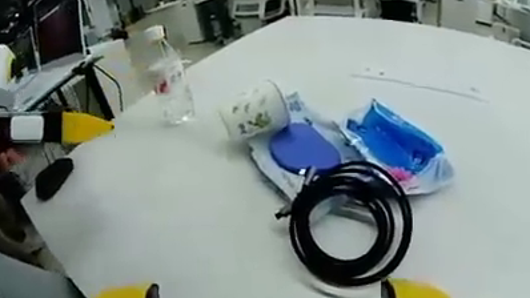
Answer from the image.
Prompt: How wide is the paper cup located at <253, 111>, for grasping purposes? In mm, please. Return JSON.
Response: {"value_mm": 84}

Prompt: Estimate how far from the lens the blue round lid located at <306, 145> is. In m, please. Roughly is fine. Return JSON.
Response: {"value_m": 0.36}

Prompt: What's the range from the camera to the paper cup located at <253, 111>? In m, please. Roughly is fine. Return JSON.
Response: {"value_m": 0.35}

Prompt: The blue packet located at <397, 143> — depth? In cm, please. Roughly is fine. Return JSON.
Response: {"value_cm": 31}

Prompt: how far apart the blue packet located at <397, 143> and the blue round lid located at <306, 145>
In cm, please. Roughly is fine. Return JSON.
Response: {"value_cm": 11}

